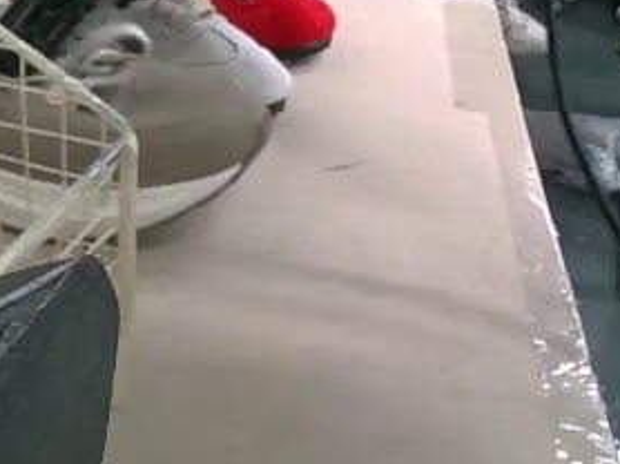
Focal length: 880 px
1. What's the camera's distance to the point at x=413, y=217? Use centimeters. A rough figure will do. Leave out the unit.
42
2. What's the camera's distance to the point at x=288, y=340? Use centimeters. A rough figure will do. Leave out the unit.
34
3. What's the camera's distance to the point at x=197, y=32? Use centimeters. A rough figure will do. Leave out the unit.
41
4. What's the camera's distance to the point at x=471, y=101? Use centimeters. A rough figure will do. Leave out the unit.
53
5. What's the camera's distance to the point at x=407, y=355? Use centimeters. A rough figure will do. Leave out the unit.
34
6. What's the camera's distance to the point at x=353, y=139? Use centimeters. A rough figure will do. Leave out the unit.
47
